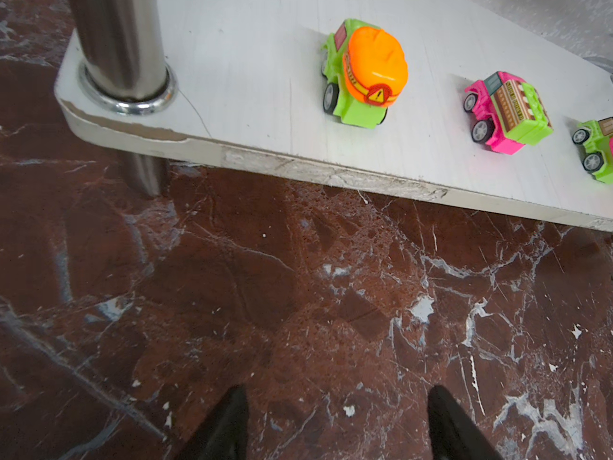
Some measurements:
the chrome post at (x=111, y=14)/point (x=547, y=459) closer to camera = the chrome post at (x=111, y=14)
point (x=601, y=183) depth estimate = 22.5 cm
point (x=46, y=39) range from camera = 19.7 cm
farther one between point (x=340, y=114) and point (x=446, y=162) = point (x=446, y=162)
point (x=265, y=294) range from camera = 18.0 cm
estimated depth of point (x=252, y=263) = 18.4 cm
